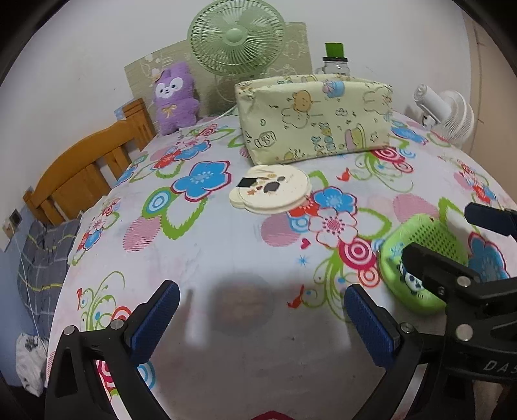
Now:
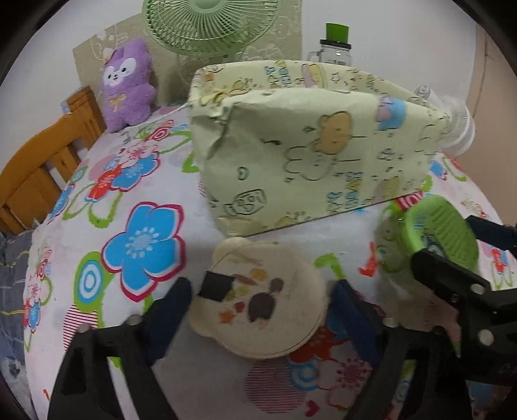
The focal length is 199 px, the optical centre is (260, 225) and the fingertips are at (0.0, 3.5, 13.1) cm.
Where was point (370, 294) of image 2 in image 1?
[344, 188]
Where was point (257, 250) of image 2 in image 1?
[271, 168]
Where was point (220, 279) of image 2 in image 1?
[249, 179]
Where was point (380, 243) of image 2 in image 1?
[354, 168]
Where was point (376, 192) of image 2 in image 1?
[346, 139]
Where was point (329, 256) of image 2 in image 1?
[317, 171]
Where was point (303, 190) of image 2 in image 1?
[295, 134]
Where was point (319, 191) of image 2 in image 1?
[305, 135]
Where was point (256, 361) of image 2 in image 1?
[268, 216]
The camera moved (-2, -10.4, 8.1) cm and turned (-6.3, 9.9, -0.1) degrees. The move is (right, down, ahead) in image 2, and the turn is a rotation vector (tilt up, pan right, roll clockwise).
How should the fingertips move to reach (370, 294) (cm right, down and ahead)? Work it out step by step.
In image 1: (344, 188)
Lens distortion: too large to triangulate
Estimated depth ≈ 11.1 cm
Right of the camera ≈ 7.2 cm
Down from the camera ≈ 4.5 cm
Offset = (right, down, depth) - fingertips = (7.2, 4.5, 11.1) - (0.0, 3.5, 13.1) = (7.2, 1.0, -2.0) cm
Is that point where the fingertips would close? no
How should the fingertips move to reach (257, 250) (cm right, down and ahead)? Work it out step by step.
In image 1: (271, 168)
Lens distortion: small
Without the rotation = (271, 168) rotated by (6.3, -9.9, 0.1) degrees = (236, 143)
Disparity in y = 143 - 250 = -107 px
Pixels from centre = 143 - 225 = -82 px
Depth = (focal length * move down - pixels from centre * move ahead) / disparity = (199 * (-10.4) - (-82) * 8.1) / (-107) = (-2069.6 - (-664.2)) / (-107) = -1405.4 / (-107) = 13.1 cm
Right of the camera = (x - centre x) * depth / focal length = (257 - 260) * 13.1 / 199 = -0.2 cm
Down from the camera = (y - centre y) * depth / focal length = (250 - 225) * 13.1 / 199 = 1.6 cm
Offset = (right, down, depth) - fingertips = (-0.2, 1.6, 13.1) - (0.0, 3.5, 13.1) = (-0.2, -1.9, 0.0) cm
Is that point where the fingertips would close? maybe
